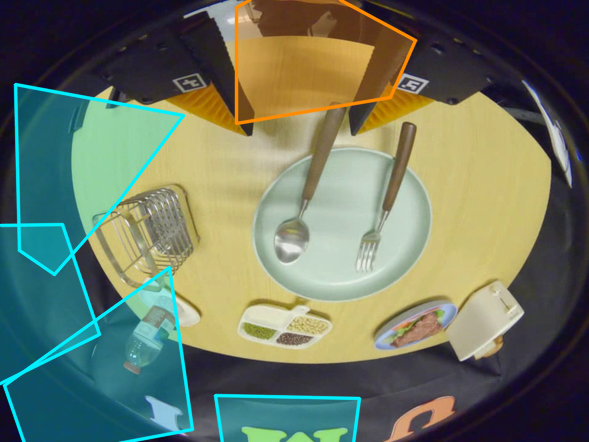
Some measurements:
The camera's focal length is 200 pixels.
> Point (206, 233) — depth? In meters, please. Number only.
0.239
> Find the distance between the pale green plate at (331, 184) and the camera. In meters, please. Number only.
0.198
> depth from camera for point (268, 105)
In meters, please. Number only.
0.163
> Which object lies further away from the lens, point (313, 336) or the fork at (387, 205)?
point (313, 336)
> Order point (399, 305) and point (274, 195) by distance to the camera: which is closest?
point (274, 195)
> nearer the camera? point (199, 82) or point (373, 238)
point (199, 82)
